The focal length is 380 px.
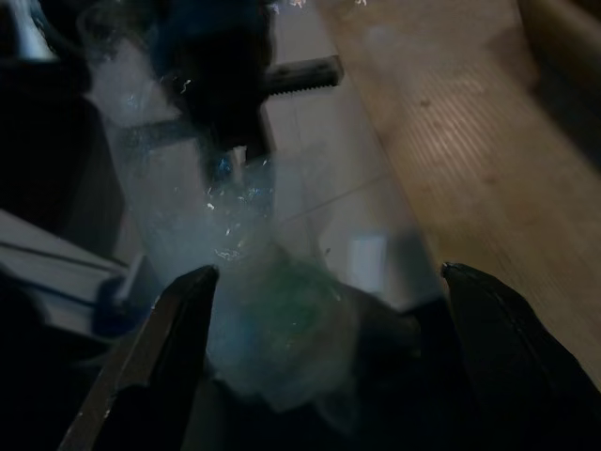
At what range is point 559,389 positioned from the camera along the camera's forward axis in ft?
0.213

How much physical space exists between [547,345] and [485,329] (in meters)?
0.015

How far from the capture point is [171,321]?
78 mm

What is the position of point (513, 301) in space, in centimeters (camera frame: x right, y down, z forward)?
(4.7, 1.8, 8.4)

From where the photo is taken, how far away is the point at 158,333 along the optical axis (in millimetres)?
75

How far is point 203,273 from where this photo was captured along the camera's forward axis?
10.2 centimetres

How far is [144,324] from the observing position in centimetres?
7.6

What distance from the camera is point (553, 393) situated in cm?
6.5

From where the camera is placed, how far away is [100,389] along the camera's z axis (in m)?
0.064

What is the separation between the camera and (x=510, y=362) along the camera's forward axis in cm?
7.6

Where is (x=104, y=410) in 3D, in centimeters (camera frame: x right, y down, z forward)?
(-3.2, 3.0, 6.1)

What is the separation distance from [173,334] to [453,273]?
0.241 feet

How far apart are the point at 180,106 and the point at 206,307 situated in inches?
4.09
